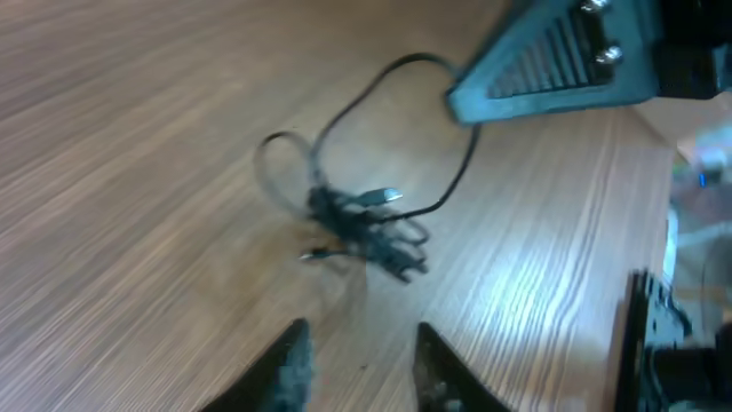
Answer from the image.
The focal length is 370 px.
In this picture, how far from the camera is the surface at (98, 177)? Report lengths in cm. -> 29.2 cm, roughly.
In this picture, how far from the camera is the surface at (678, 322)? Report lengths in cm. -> 50.0 cm, roughly.
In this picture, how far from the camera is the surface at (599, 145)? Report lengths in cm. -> 63.9 cm, roughly.
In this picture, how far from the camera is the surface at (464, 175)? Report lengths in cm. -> 46.9 cm, roughly.
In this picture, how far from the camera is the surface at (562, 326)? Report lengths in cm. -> 44.4 cm, roughly.
